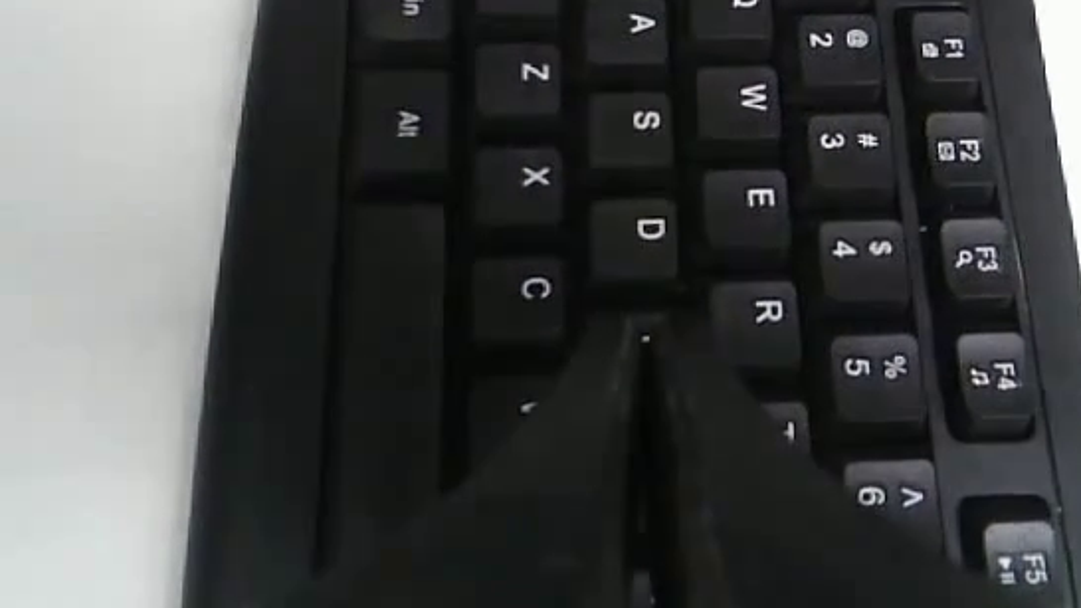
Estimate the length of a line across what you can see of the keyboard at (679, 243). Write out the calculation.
Real size ≈ 14.4 cm
Edges: (224, 243), (1074, 243)
Apparent size = 1074 - 224 = 850 px
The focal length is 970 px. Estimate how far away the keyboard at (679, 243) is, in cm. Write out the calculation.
Distance = focal length * real size / apparent size = 970 * 14.4 / 850 = 16.4 cm
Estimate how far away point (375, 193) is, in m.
0.16
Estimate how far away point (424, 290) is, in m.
0.16
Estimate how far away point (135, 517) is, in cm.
16.0
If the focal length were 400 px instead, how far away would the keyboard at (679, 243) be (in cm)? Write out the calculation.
Distance = focal length * real size / apparent size = 400 * 14.4 / 850 = 6.8 cm
